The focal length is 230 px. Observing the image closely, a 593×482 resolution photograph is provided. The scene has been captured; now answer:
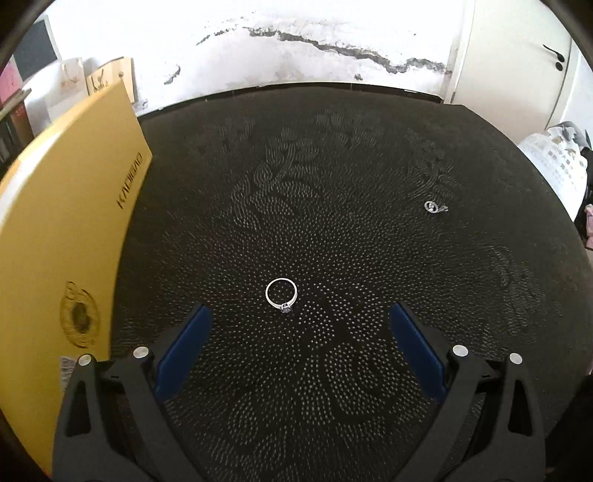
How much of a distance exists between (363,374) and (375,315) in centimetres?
3.6

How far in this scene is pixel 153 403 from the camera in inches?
1.67

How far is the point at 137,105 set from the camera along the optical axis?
105.2cm

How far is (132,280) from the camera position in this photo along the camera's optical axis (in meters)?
0.136

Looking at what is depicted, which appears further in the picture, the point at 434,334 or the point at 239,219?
the point at 239,219

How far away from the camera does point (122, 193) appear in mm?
141

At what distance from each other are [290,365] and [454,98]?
1.964 metres

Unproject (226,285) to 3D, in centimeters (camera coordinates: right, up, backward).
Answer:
(-4.5, -2.9, -13.7)

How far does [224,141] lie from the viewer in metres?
0.228

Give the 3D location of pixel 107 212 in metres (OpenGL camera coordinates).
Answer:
(-0.135, 0.019, -0.119)

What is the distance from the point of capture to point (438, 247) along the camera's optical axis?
0.152m

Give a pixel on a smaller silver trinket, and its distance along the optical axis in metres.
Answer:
(434, 206), 0.175 metres

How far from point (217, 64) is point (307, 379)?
1539mm

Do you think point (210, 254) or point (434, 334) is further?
point (210, 254)

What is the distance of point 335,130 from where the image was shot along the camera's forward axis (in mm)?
239

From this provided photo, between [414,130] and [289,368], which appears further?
[414,130]

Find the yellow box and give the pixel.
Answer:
(63, 237)

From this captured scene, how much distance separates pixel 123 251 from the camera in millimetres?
150

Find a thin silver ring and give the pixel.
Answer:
[281, 292]

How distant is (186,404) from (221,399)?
0.023 meters
